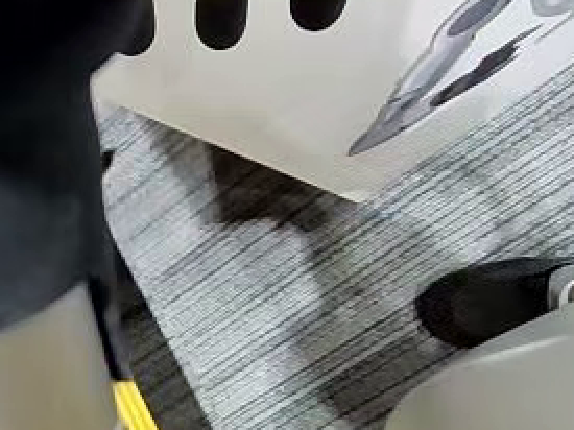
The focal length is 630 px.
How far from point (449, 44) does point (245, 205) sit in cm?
32.9

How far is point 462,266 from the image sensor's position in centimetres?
58.9

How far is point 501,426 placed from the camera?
124 millimetres

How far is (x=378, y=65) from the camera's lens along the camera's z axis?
0.324 metres

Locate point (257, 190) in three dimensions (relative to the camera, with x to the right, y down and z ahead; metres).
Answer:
(-0.032, -0.024, 0.637)

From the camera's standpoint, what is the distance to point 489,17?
348mm

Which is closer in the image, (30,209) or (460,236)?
(30,209)

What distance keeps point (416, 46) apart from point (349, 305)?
0.336 m

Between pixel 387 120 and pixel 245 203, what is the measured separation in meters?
0.244

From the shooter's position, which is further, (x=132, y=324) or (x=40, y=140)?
(x=132, y=324)

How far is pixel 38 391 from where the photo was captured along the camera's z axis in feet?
0.235

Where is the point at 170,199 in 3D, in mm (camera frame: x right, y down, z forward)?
(-127, -16, 666)

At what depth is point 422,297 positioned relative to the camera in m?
0.598

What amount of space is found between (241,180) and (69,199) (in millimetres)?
578

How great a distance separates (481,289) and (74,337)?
0.528m

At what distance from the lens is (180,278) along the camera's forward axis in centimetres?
66.5

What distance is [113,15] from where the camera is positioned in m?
0.059

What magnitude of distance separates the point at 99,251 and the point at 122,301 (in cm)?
64.1

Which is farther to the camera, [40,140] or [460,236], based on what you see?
[460,236]

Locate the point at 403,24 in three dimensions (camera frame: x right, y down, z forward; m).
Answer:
(0.051, -0.086, 0.288)

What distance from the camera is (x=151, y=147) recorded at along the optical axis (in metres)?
0.672
